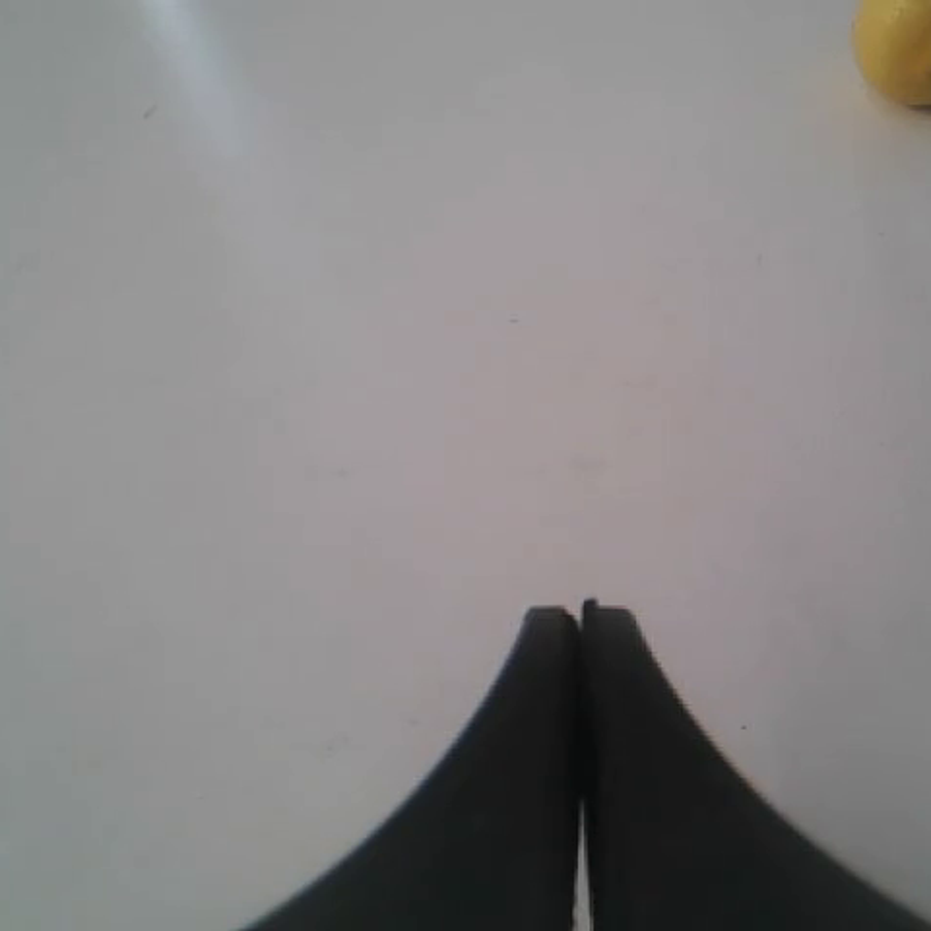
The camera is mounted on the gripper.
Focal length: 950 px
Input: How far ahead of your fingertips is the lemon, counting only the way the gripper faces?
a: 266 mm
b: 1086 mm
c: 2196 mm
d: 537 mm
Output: a
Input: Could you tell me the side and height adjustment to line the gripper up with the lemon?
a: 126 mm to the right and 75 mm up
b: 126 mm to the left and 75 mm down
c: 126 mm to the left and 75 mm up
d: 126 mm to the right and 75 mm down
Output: a
